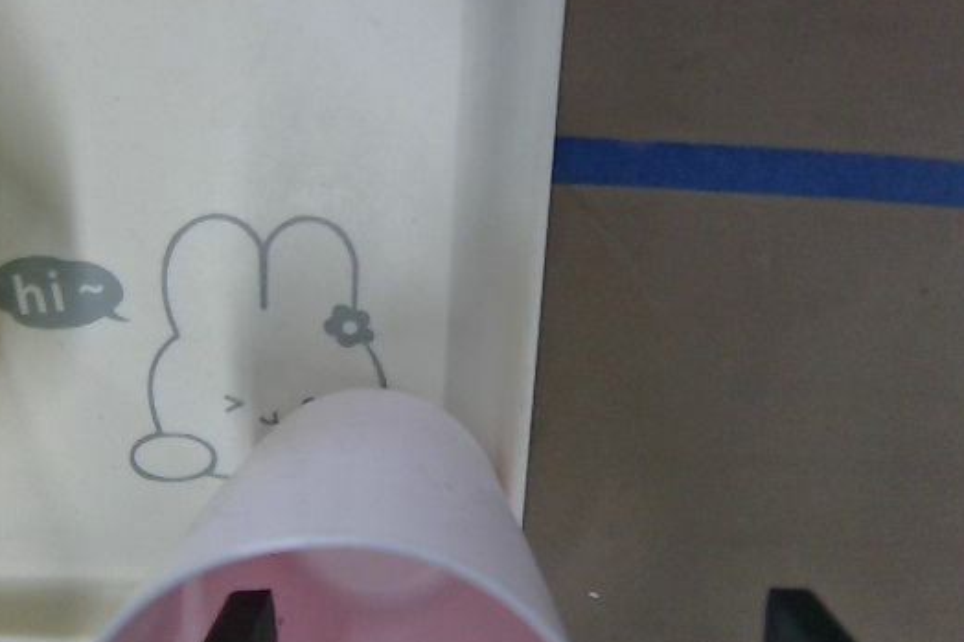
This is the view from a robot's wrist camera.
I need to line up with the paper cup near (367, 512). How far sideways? 2.6 cm to the left, more or less.
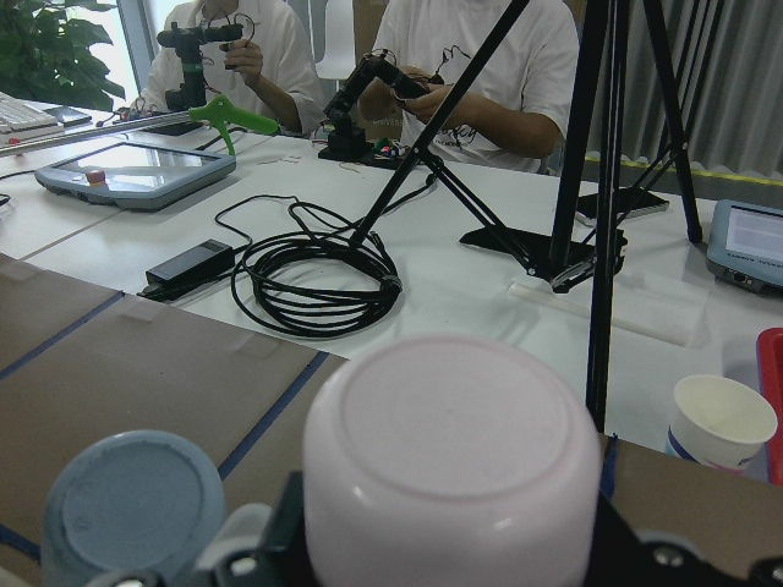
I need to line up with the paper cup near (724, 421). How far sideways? 23.2 cm to the right, more or less.
